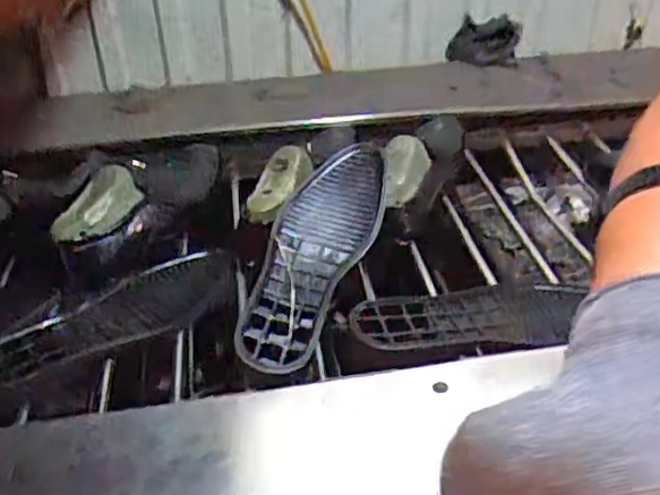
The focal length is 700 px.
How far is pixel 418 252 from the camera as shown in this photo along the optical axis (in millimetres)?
835

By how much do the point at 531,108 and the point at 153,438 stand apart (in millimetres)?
738

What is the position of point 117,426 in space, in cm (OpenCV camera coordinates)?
(-16.8, 14.1, 55.1)

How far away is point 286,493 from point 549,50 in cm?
95.5

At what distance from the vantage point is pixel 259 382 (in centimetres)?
60.2

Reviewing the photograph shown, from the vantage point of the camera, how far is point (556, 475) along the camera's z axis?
0.17 m

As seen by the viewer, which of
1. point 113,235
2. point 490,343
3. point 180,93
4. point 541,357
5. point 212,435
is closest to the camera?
point 212,435

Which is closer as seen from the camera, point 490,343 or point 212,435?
point 212,435

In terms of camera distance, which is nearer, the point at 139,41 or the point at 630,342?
the point at 630,342

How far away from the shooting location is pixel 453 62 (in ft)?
3.81

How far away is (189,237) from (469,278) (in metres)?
0.36

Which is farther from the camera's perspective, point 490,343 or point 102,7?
point 102,7

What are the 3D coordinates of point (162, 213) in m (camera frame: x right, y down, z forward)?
(-0.188, -0.038, 0.786)

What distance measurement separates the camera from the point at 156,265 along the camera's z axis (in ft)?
2.55

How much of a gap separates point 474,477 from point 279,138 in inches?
31.93

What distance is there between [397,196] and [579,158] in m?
0.38

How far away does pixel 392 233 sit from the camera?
31.32 inches

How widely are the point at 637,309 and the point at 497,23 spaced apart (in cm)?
94.8

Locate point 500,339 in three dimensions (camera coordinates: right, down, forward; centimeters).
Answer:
(16.4, 8.8, 66.9)

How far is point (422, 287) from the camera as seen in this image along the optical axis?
0.88 m

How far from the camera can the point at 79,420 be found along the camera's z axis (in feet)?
1.82

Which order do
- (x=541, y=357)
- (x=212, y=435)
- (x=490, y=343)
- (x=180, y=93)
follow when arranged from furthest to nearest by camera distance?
(x=180, y=93) > (x=490, y=343) > (x=541, y=357) > (x=212, y=435)

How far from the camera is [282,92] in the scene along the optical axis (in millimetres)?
1139
